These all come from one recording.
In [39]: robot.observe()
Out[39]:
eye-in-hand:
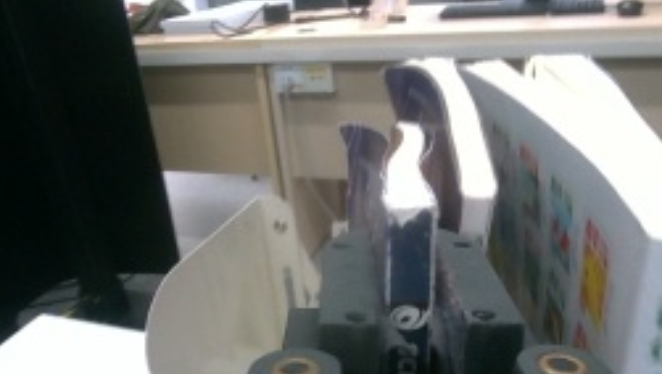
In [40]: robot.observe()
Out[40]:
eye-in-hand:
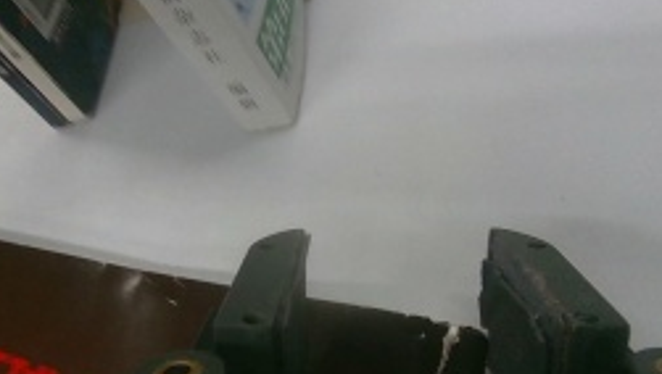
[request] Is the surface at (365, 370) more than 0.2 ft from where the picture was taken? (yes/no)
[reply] Yes.
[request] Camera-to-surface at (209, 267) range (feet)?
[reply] Approx. 0.5 ft.
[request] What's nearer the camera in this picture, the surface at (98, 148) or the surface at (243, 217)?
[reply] The surface at (243, 217).
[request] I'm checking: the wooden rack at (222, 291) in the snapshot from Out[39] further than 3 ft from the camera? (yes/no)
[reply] No.
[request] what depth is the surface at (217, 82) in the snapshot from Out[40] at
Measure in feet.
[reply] Approx. 0.5 ft.
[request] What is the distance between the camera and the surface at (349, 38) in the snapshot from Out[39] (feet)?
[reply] Approx. 5.0 ft.
